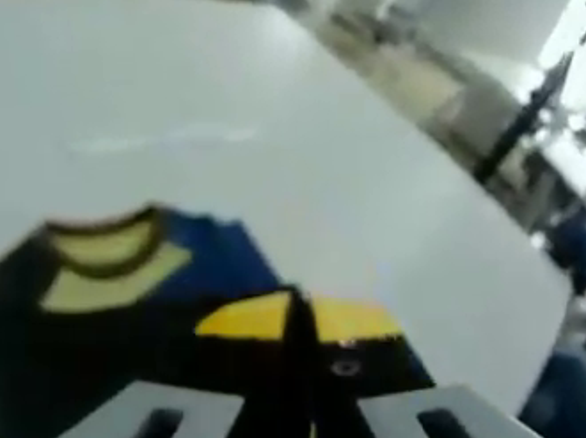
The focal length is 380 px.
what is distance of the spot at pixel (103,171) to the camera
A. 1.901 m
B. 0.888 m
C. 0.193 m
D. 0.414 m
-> D. 0.414 m
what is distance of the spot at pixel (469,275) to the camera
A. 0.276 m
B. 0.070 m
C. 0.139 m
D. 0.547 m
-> D. 0.547 m
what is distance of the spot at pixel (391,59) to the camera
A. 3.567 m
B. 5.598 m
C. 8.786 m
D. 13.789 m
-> A. 3.567 m
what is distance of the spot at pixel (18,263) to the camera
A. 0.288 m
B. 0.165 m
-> A. 0.288 m
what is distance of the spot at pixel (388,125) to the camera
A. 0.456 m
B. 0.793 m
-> B. 0.793 m
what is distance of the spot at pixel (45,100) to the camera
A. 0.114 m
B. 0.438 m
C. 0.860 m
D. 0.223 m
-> B. 0.438 m
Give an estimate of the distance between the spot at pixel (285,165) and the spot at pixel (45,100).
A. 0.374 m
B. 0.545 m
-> A. 0.374 m
